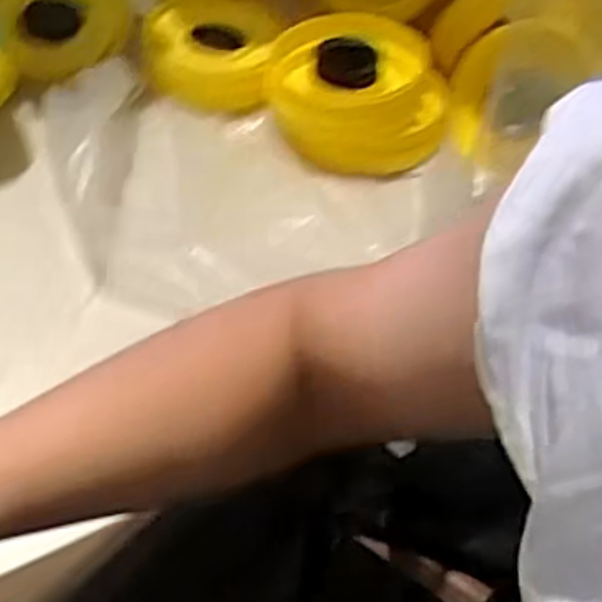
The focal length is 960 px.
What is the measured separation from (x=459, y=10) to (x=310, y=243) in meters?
0.305

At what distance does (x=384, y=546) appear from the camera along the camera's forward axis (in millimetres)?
791

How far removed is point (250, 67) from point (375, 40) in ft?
0.397

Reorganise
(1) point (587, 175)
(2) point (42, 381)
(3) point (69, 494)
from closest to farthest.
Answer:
(1) point (587, 175) < (3) point (69, 494) < (2) point (42, 381)

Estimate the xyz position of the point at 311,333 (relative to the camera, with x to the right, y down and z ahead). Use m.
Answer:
(0.005, 0.015, 0.451)

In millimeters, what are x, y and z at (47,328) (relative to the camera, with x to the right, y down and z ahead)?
(-187, 20, 697)

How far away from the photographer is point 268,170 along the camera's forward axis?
89.8 centimetres

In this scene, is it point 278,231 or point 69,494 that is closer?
point 69,494

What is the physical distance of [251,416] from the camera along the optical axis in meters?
0.459

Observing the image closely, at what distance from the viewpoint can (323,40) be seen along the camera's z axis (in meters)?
0.930

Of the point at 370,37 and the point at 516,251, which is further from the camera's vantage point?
the point at 370,37

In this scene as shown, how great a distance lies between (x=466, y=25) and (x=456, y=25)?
0.011 m

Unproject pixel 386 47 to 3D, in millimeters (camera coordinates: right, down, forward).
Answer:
(78, -236, 925)

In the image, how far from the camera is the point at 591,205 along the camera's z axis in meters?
0.283

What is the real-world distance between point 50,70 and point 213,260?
1.079ft

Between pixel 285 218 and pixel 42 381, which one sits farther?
pixel 285 218

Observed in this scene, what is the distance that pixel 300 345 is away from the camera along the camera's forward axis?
45.3 cm

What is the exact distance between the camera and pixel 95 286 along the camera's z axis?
71.0cm

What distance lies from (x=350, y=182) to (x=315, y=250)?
0.108 m

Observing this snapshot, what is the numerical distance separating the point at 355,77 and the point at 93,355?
366 millimetres

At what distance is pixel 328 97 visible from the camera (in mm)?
856

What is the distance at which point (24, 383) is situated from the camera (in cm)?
69.0

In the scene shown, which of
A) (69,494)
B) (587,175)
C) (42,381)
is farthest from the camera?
(42,381)
